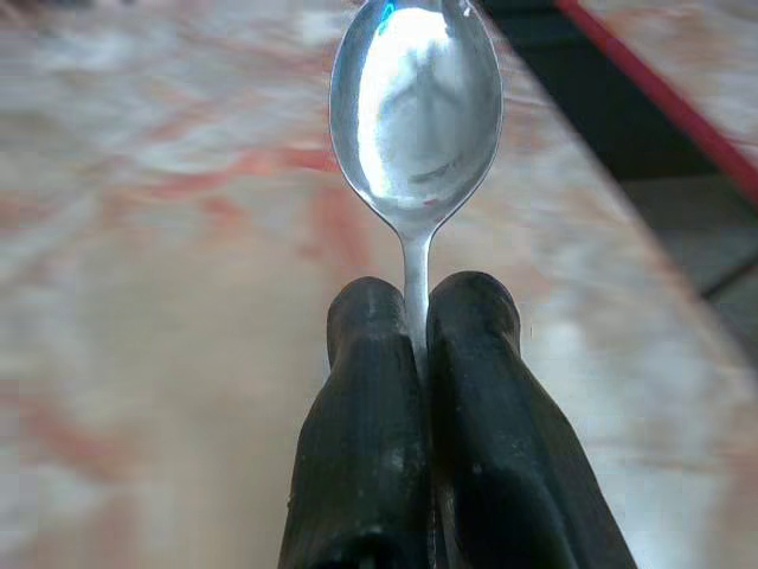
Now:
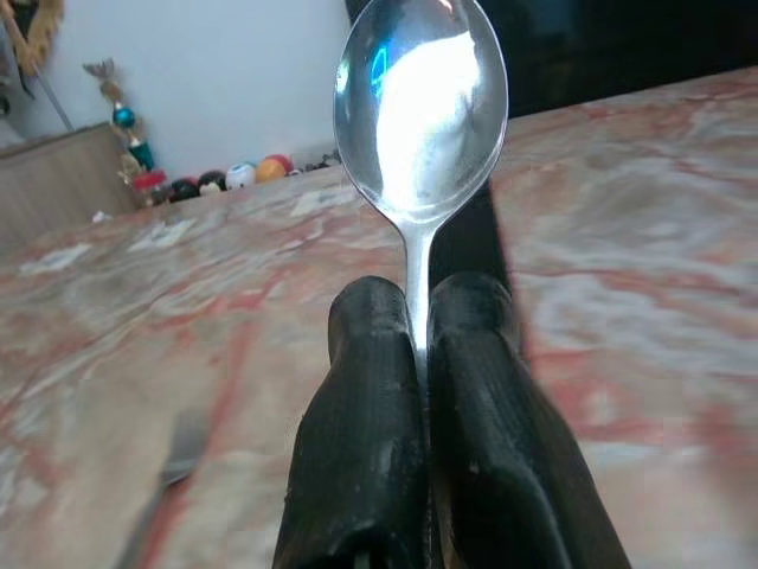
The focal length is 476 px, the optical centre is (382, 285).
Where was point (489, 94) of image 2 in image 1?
moved
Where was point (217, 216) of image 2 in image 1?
[169, 29]
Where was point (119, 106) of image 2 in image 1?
out of view
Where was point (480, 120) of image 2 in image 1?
moved
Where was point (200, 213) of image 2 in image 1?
[136, 24]
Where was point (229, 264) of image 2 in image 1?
[237, 101]
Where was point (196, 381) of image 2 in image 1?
[293, 282]
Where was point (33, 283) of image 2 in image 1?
out of view
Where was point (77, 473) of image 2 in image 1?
[147, 451]
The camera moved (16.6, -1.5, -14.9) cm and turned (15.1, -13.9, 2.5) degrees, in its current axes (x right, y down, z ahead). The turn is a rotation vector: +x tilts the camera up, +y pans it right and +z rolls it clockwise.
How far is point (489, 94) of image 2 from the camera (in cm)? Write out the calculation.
In image 1: it moved, so can't triangulate
Depth ≈ 11.1 cm
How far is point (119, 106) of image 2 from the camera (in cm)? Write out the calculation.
In image 1: out of view, so can't triangulate
Depth ≈ 135.4 cm
